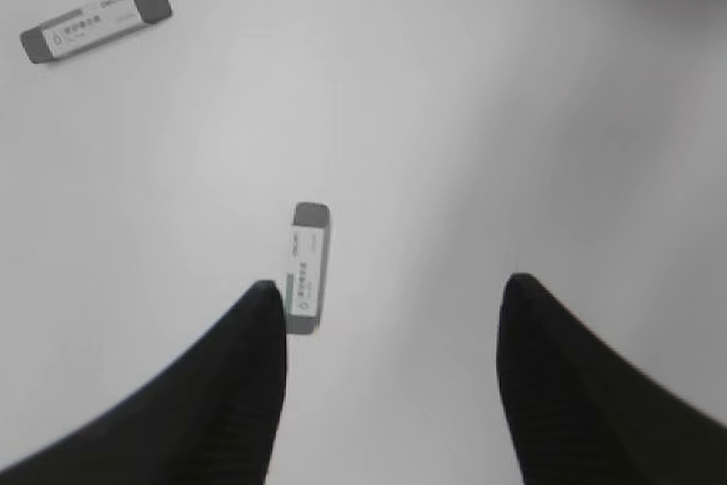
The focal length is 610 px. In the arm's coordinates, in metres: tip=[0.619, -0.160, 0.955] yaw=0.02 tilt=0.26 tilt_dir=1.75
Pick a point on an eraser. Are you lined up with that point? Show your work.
Eraser: pixel (139, 8)
Where the gripper would land: (403, 190)
Offset right in the image ≈ -0.113 m
Offset up in the image ≈ 0.081 m
Image right, in the arm's axes = (cos(yaw), sin(yaw)) = (cos(0.02), sin(0.02)) = (1.000, 0.020)
Image up, in the arm's axes = (-sin(yaw), cos(yaw)) = (-0.020, 1.000)
Move = offset right × image right + offset up × image up = -0.113 × (1.000, 0.020) + 0.081 × (-0.020, 1.000) = (-0.115, 0.079) m
New position = tip + move = (0.619, -0.160) + (-0.115, 0.079) = (0.504, -0.081) m
Length of the move = √((-0.115)² + 0.079²) = 0.140 m
Lined up (within 0.02 m)? 0.140 ≥ 0.02, so no
